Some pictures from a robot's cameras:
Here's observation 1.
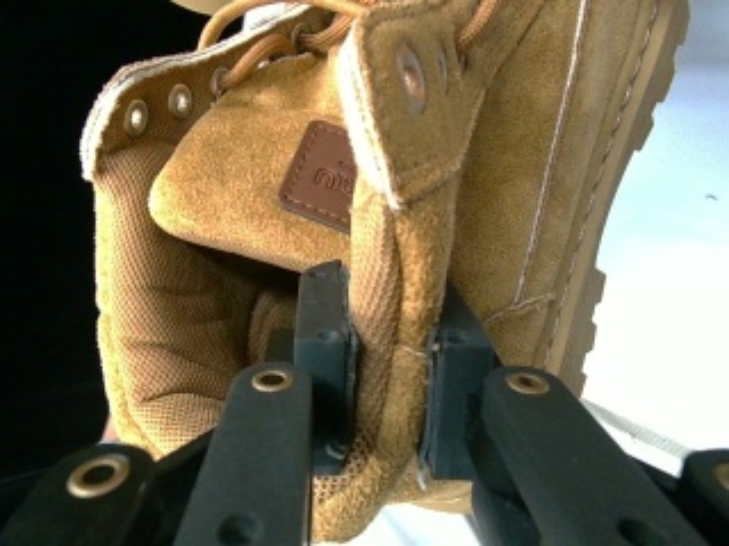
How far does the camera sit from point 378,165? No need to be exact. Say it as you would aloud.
Eight centimetres.
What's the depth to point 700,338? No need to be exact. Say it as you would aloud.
Twenty-nine centimetres.
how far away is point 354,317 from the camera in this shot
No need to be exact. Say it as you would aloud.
Nine centimetres.
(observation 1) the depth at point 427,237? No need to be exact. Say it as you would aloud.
Eight centimetres.
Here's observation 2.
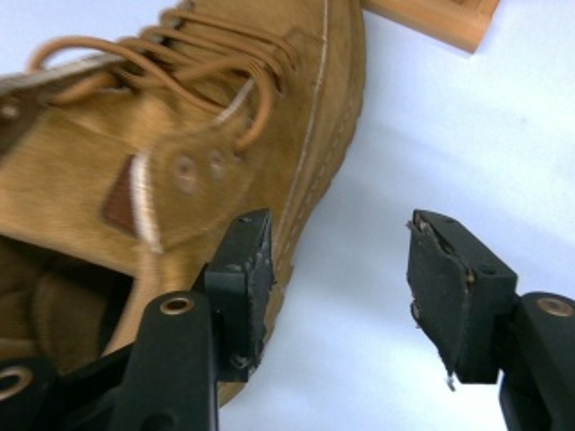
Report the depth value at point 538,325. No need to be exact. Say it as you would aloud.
Six centimetres.
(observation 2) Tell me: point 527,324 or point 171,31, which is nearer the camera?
Point 527,324.
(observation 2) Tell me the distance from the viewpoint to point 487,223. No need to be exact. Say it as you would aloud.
Twenty-two centimetres.
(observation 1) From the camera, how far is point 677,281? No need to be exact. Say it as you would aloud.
Twenty-nine centimetres.
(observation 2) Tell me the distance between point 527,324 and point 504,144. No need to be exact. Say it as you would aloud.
Twenty centimetres.
